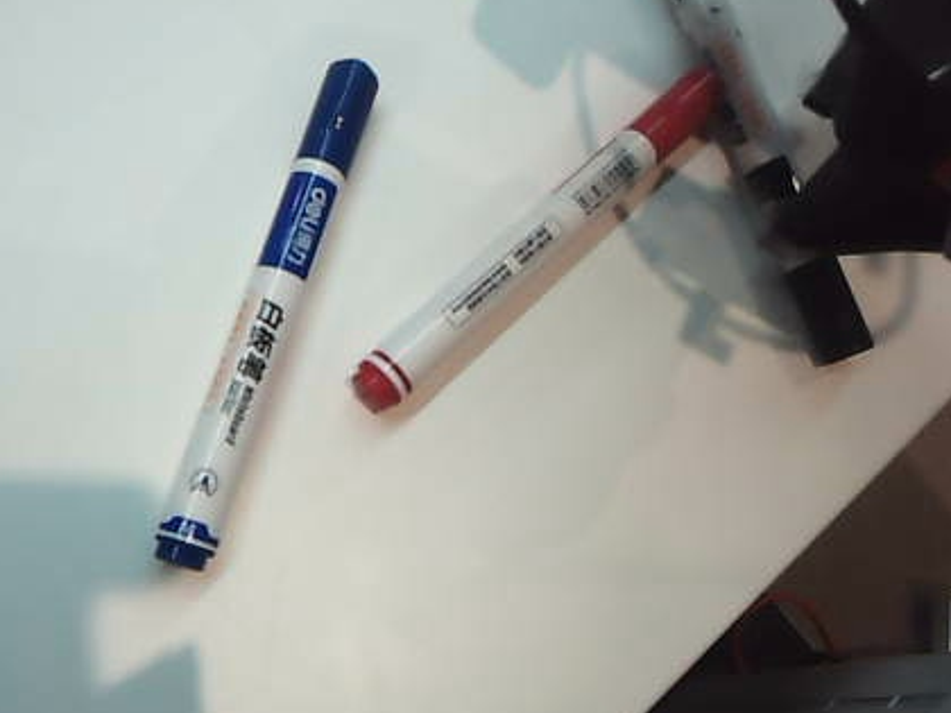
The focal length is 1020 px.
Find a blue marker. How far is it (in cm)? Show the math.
Pixel: (186, 539)
Opposite edges: (177, 565), (361, 61)
Span in the image = √((361 − 177)² + (565 − 61)²) = 537 px
True span ≈ 14.5 cm
Depth = focal length × true span ÷ span in the image = 1020 × 14.5 ÷ 537 = 27.5 cm
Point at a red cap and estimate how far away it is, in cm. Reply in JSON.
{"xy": [675, 116], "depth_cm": 30.7}
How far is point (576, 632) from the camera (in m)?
0.285
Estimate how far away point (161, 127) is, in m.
0.283
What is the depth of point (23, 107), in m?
0.275
